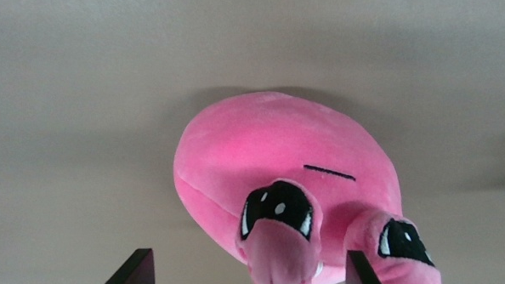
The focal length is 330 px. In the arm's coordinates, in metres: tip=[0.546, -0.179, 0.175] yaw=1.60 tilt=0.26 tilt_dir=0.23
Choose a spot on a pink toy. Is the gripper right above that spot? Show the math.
Pink toy: at (276, 158)
Where the gripper would land: (249, 269)
Error right in the picture: about 0.018 m
Error up in the picture: about 0.036 m
Picture right, in the arm's axes = (cos(yaw), sin(yaw)) = (cos(1.60), sin(1.60)) = (-0.029, 1.000)
Picture up, in the arm's axes = (-sin(yaw), cos(yaw)) = (-1.000, -0.029)
Move = error right * picture right + error up * picture up = 0.018 * (-0.029, 1.000) + 0.036 * (-1.000, -0.029) = (-0.037, 0.017) m
Target = tip + move = (0.546, -0.179) + (-0.037, 0.017) = (0.509, -0.162) m
Length of the move = sqrt((-0.037)^2 + 0.017^2) = 0.041 m
Lined up (within 0.02 m)? 0.041 >= 0.02, so no
